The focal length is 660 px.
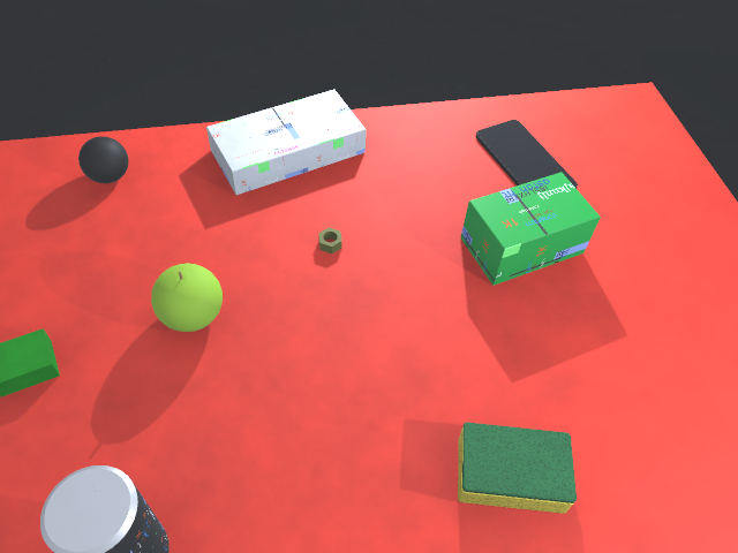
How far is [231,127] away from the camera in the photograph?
83.7 centimetres

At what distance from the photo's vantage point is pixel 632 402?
670mm

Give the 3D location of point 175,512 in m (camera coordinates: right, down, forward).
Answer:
(-0.171, 0.208, 0.586)

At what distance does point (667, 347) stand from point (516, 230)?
0.670 ft

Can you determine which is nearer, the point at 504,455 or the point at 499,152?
the point at 504,455

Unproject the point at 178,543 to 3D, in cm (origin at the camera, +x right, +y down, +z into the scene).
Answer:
(-16.4, 23.0, 57.1)

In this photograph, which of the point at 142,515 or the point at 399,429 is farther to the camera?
the point at 399,429

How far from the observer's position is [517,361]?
0.694m

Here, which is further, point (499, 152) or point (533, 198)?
point (499, 152)

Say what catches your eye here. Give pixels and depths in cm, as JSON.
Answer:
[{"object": "ball", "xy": [103, 159], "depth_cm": 78.3}, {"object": "phone", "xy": [519, 152], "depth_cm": 87.8}, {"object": "box", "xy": [286, 141], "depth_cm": 82.6}]

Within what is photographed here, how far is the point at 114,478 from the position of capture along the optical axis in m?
0.480

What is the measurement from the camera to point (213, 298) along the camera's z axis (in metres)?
0.670

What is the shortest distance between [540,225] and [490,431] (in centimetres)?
24.2

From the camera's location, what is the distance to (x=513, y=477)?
583 mm

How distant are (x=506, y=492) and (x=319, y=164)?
469mm

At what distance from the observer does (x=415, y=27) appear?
103.51 inches

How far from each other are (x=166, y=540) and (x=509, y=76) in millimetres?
2240

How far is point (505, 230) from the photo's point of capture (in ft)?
2.351
